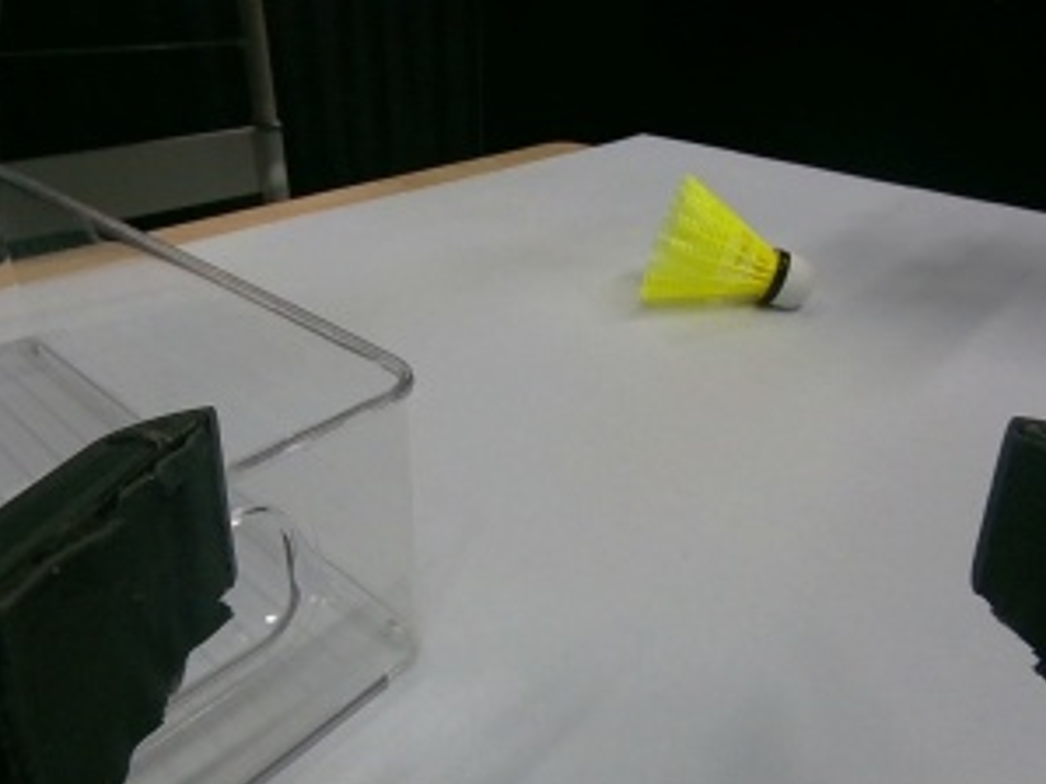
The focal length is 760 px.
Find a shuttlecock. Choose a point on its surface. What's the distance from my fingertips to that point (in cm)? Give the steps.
Where the fingertips would meet: at (596, 463), depth: about 11.4 cm
Shuttlecock: at (715, 264), depth: about 36.4 cm
Forward = object depth - fingertip depth = 36.4 - 11.4 = 25.0 cm
Right of the fingertips: about 7.8 cm
Down from the fingertips: about -7.9 cm
Total distance = sqrt(forward^2 + right^2 + down^2) = sqrt(25.0^2 + 7.8^2 + (-7.9)^2) = 27.4 cm
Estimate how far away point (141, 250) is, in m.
0.216
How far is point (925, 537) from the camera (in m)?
0.237
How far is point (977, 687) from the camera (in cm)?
18.9
